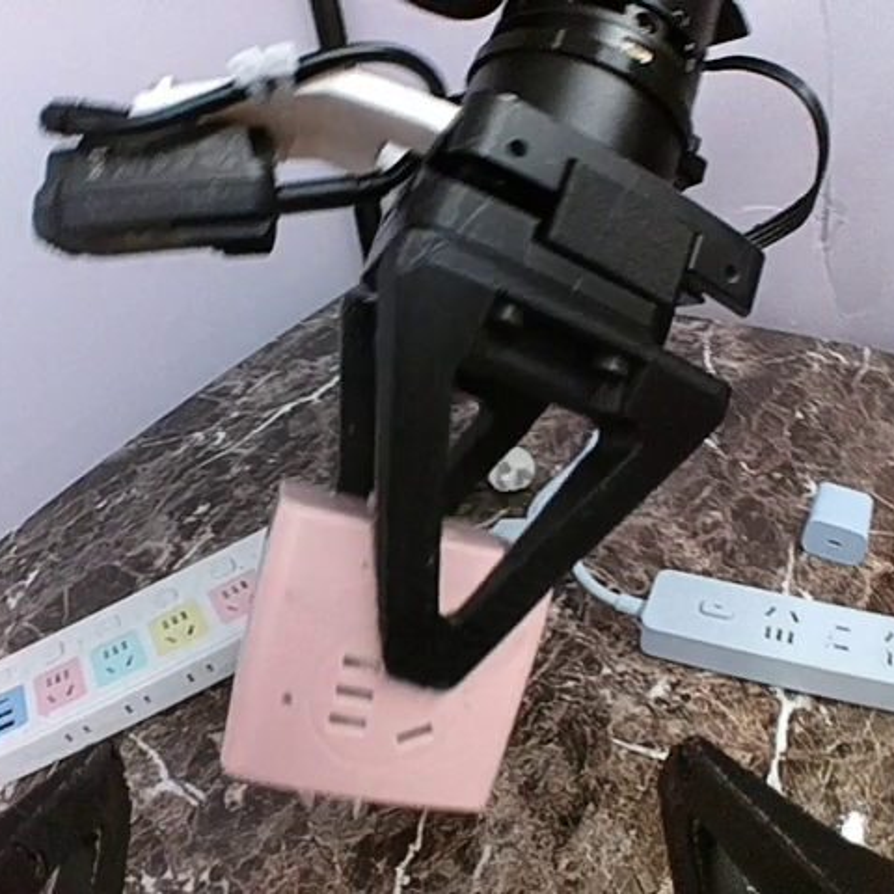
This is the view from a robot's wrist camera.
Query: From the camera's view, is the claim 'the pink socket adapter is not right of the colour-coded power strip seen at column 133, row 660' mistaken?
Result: yes
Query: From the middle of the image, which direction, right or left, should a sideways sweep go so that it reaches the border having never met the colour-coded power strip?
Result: right
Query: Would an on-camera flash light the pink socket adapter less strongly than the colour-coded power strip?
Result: no
